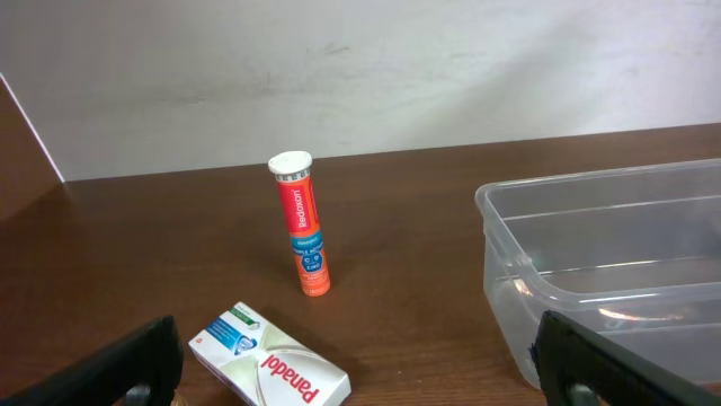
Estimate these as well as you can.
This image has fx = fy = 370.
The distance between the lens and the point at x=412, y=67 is 55.4 cm.
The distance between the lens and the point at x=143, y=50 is 54.5 cm.
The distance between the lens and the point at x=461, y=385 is 25.5 cm.
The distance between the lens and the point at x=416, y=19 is 52.2 cm.
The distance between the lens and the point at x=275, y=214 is 48.0 cm.
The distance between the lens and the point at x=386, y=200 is 48.5 cm.
